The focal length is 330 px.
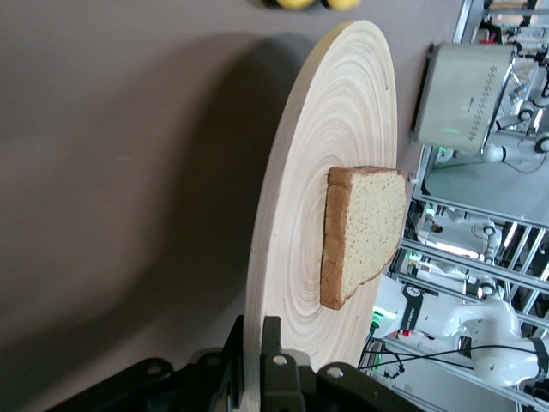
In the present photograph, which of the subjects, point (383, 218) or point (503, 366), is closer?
point (383, 218)

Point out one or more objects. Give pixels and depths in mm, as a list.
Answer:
- bread [364,232]: 284 mm
- plate [317,172]: 235 mm

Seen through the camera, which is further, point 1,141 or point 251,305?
point 251,305

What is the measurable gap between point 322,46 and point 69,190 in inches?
4.99

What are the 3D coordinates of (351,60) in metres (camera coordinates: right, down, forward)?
(0.048, -0.096, 0.213)

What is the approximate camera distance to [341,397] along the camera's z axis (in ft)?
0.328

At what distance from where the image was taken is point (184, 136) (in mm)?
157

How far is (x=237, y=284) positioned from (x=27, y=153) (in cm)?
16.5

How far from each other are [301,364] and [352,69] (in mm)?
184

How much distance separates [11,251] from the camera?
10.4 cm

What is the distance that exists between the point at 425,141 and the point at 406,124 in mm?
132

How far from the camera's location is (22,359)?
0.379ft

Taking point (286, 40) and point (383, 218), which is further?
point (383, 218)

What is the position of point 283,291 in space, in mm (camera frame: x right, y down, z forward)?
(4, 52, 211)

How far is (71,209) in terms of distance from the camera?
0.117m

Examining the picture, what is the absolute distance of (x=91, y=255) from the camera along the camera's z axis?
0.129 meters

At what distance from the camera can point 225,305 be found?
0.769 ft

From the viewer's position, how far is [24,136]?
98 mm
